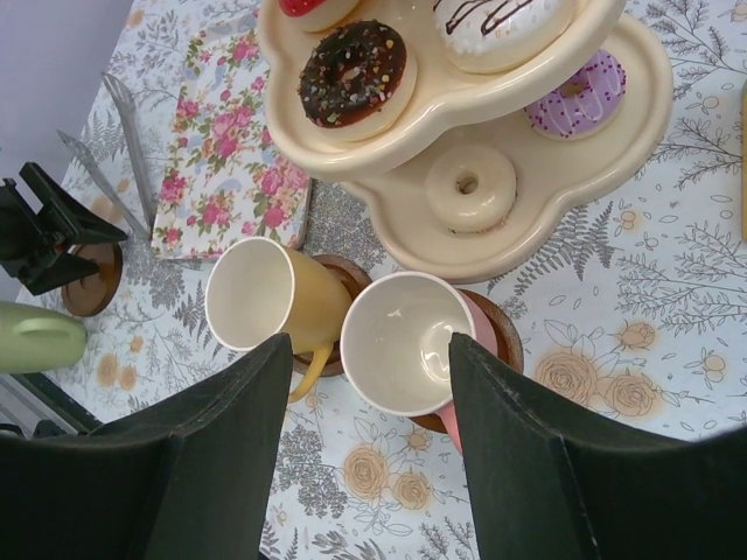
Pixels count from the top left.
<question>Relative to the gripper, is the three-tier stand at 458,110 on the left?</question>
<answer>no</answer>
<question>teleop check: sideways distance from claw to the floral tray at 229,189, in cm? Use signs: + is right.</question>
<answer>-15.9</answer>
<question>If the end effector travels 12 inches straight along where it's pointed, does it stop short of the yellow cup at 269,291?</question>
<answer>no</answer>
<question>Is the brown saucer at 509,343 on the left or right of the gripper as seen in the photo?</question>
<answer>right</answer>
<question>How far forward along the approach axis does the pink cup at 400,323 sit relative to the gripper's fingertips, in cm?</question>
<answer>10.2</answer>
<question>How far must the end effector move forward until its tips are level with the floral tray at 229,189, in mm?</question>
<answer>322</answer>
